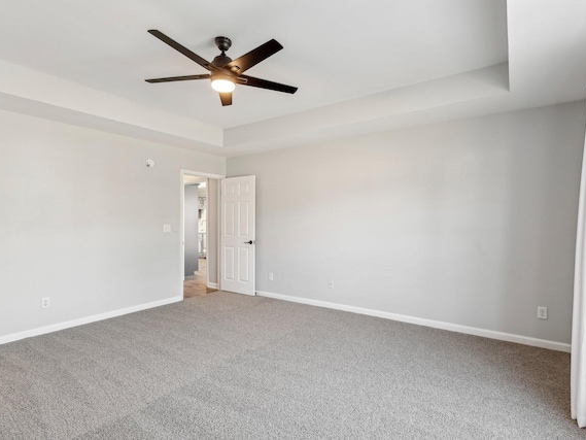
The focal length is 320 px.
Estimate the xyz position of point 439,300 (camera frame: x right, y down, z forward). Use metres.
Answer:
(1.76, 0.96, 3.83)

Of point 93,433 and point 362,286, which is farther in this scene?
point 362,286

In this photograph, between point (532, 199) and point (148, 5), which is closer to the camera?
point (148, 5)

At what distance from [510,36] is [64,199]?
4633mm

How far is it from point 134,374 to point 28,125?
2961 millimetres

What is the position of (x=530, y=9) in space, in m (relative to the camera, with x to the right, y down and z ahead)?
(1.32, -1.16, 1.75)

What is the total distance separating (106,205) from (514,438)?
475cm

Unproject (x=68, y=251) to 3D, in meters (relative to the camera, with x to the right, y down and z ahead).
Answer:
(-2.72, 0.39, 4.00)

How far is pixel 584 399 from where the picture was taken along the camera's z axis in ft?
6.54

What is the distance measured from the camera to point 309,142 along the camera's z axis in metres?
4.78

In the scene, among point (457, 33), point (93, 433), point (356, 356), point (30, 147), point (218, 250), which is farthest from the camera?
point (218, 250)

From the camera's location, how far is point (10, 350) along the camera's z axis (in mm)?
3268

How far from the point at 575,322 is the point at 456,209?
179cm

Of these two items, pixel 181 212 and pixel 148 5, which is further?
pixel 181 212

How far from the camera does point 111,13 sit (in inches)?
88.9

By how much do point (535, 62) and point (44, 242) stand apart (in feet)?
16.6

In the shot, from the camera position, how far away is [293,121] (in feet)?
14.0

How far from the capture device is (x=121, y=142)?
447 centimetres

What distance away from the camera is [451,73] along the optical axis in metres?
3.09

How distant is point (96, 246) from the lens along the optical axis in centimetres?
425

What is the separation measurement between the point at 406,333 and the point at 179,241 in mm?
3599

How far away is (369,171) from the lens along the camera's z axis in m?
4.34

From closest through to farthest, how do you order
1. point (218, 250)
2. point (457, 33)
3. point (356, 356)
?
point (457, 33)
point (356, 356)
point (218, 250)
